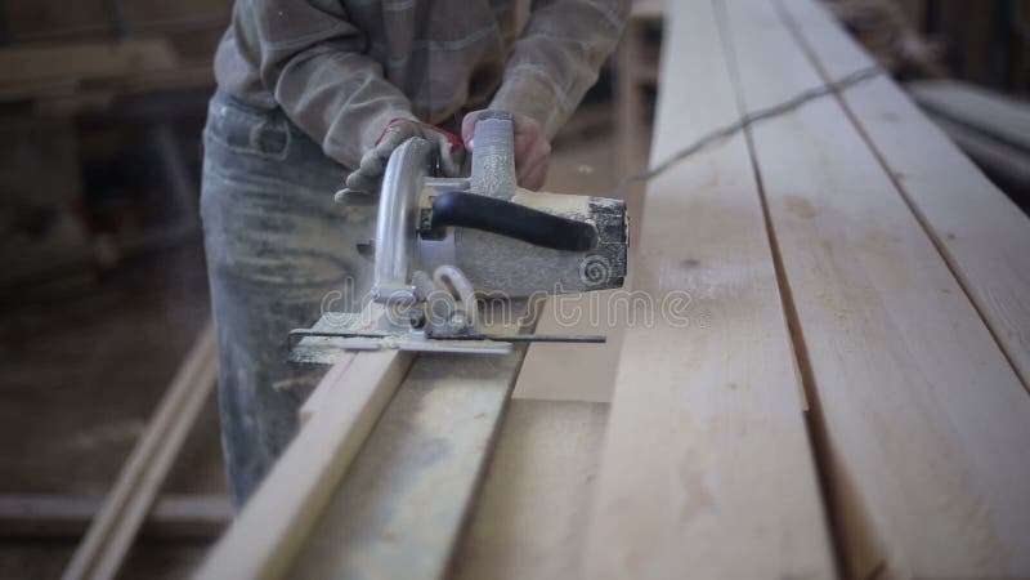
Along the camera's viewing axis, the spot at pixel 627,405 is 91 cm out.
The camera is separated from the saw black handle located at 511,221 by 99 cm.
Of the spot at pixel 246,217 and the white work glove located at 394,141, the camera is farther from the spot at pixel 246,217.
